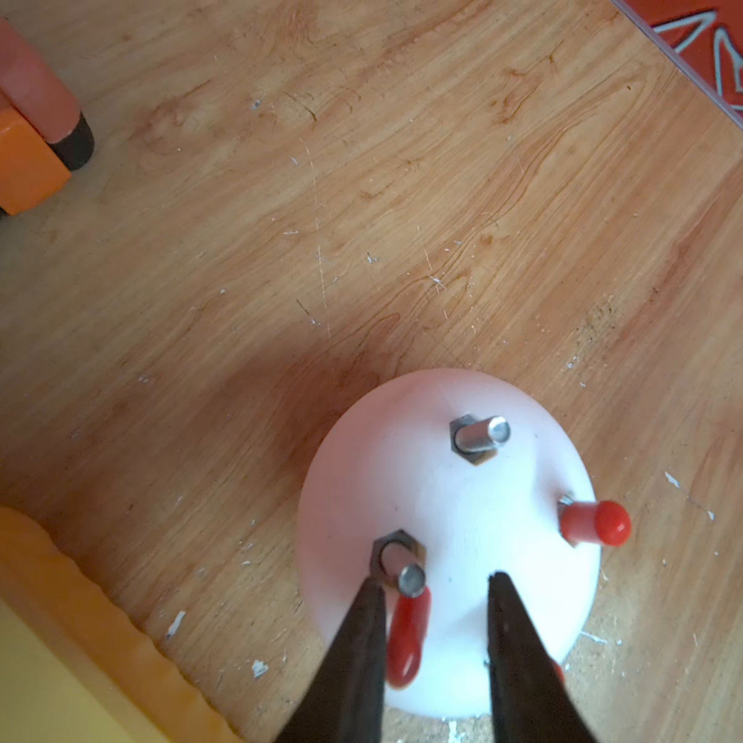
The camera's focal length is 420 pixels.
fingertip approach distance the yellow tray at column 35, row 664: 4.0 centimeters.
left or right from the jaws to the yellow tray: Left.
